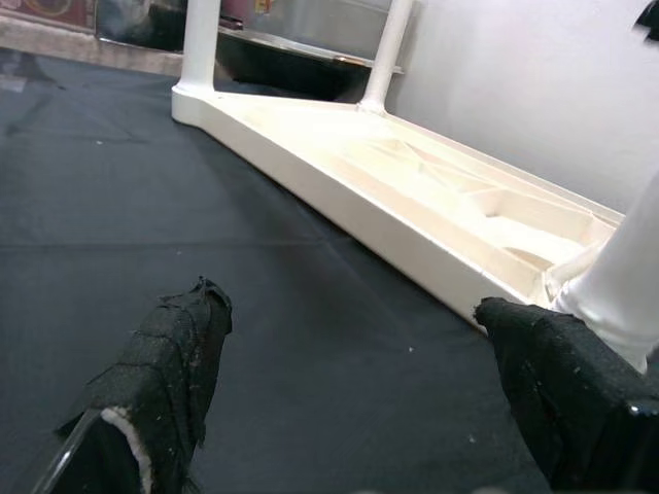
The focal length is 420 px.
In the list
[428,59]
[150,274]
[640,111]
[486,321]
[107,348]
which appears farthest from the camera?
[428,59]

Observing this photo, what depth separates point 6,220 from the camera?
0.216 meters

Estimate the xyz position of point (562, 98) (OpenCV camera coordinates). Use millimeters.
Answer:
(309, -202, 555)

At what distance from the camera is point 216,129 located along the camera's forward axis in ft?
1.262

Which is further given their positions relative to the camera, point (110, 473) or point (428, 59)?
point (428, 59)

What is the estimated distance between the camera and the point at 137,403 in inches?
2.36

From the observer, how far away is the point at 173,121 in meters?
0.417

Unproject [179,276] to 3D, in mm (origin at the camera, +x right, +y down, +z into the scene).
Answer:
(-78, 15, 209)

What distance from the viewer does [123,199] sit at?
0.263 metres

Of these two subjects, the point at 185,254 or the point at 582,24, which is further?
the point at 582,24

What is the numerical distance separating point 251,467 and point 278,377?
4.0 cm

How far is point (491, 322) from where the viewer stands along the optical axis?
0.099m

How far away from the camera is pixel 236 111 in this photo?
406mm

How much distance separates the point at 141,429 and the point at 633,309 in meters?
0.208

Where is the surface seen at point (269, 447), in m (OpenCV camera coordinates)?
(-0.022, 0.068, 0.141)

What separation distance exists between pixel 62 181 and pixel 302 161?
6.22 inches

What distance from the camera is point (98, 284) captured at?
0.625 feet

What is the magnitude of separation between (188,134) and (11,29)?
381mm

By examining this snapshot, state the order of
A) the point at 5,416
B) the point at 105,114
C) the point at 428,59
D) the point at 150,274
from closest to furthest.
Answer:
1. the point at 5,416
2. the point at 150,274
3. the point at 105,114
4. the point at 428,59

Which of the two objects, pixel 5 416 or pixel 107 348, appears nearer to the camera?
pixel 5 416

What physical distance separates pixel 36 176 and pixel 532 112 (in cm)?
59.3

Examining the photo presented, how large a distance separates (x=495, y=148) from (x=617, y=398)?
0.638 metres

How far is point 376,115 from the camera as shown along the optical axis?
593 mm
